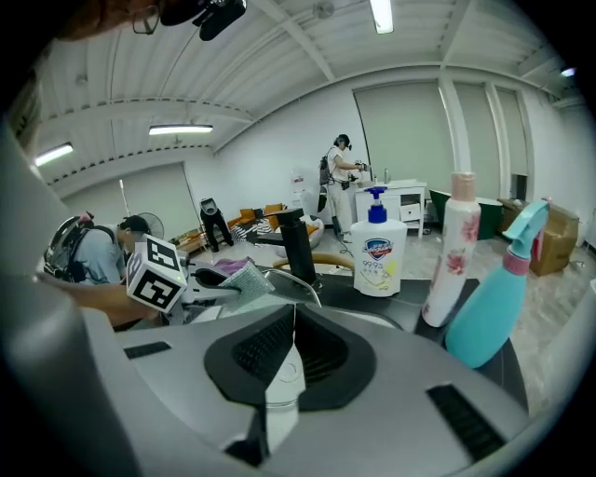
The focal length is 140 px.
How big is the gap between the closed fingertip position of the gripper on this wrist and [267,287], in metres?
0.21

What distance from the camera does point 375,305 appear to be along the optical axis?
22.6 cm

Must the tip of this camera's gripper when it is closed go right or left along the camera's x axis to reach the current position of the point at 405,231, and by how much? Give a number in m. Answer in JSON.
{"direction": "right", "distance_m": 0.174}

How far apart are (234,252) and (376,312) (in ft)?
10.19

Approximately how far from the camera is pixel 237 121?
8.750ft

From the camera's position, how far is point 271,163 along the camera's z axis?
2938mm

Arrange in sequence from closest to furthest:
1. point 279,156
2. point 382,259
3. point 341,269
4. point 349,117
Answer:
point 382,259 → point 341,269 → point 349,117 → point 279,156

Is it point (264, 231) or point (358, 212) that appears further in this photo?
point (264, 231)

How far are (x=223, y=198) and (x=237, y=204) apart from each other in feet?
1.84

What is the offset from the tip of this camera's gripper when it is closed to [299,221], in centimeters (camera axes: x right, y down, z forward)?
(1.1, -8.3, 16.8)

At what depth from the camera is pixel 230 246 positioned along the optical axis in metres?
3.29

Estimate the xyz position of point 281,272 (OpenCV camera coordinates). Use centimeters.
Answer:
(-3.9, 9.0, 34.4)

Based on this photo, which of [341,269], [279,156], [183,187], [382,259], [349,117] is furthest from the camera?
[183,187]

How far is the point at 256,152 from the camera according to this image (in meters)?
2.99

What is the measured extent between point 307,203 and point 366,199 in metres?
1.13

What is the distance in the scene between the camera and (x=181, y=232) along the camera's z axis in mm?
3311

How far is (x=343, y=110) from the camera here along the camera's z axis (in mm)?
1876

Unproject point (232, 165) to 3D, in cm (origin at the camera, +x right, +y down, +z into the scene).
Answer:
(-182.4, -199.4, 349.8)

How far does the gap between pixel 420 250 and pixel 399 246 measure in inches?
75.41

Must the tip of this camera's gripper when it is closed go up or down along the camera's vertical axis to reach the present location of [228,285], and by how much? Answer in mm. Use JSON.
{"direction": "down", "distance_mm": 46}

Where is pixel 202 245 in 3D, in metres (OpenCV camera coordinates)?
(-2.580, 0.246, 3.403)

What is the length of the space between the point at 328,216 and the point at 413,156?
1.89 m

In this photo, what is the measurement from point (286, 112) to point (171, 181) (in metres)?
3.45

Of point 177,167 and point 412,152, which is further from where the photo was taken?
point 177,167

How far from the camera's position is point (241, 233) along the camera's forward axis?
11.175ft

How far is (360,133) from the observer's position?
1930 millimetres

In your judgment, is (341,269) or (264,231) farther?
(264,231)
